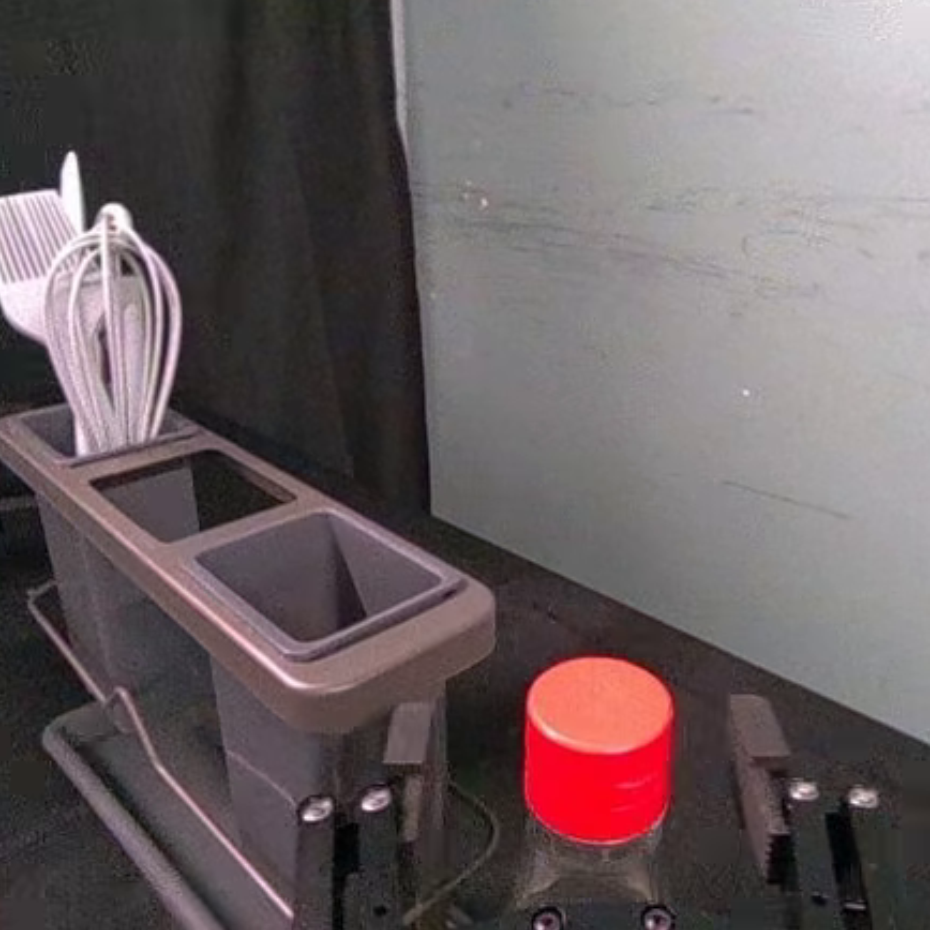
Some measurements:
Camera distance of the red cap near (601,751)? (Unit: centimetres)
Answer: 15.3
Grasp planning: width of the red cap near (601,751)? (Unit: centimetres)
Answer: 2.9
